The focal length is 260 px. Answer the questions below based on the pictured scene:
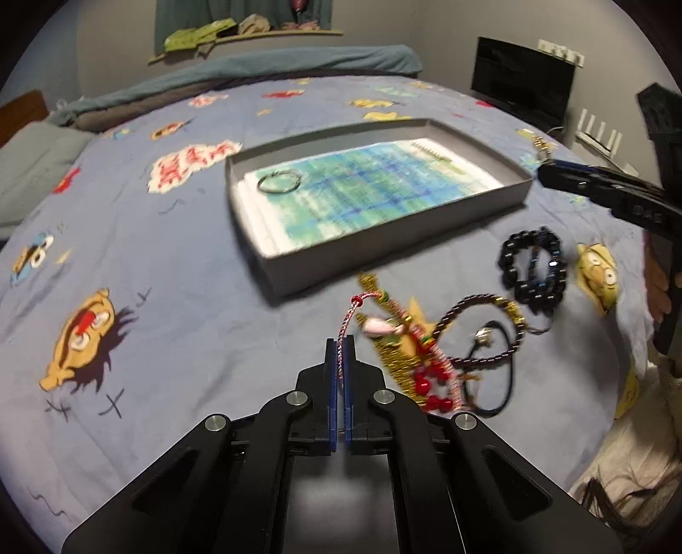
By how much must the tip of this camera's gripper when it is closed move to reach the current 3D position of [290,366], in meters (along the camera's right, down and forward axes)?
(-0.027, 0.011, 0.003)

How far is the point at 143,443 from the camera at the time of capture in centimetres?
9.0

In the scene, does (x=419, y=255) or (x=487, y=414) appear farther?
(x=419, y=255)

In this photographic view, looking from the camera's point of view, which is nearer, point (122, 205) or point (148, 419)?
point (148, 419)

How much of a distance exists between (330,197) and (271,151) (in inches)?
4.18

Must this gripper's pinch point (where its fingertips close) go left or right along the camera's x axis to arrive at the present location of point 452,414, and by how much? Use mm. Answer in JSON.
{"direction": "right", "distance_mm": 61}

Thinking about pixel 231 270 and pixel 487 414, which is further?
pixel 231 270

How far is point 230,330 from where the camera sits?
0.146 meters

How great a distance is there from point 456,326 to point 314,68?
120.3 centimetres

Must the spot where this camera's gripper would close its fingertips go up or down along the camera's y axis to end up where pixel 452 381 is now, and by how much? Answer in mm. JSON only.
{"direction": "down", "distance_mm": 22}

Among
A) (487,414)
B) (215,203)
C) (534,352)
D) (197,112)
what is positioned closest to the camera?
(487,414)

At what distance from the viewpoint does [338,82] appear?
0.761 metres

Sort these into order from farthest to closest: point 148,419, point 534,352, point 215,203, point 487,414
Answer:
point 215,203, point 534,352, point 487,414, point 148,419

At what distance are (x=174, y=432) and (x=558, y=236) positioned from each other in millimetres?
358

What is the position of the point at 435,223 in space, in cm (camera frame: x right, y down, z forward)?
(7.0, -4.3, 18.3)

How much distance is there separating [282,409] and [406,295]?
4.43 inches

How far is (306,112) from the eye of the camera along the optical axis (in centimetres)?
45.5

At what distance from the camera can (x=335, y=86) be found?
26.99 inches

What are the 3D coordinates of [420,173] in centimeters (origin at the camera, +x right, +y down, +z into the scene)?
(9.0, -12.4, 27.2)

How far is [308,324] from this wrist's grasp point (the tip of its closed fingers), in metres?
0.030

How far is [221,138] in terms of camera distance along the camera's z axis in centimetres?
37.2

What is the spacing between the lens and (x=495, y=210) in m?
0.217

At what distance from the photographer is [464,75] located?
1299 mm

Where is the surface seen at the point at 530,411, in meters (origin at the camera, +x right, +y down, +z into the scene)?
(0.120, 0.083, 0.119)

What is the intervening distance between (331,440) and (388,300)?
0.347ft

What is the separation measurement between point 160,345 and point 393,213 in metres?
0.207

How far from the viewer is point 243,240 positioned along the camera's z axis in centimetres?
19.9
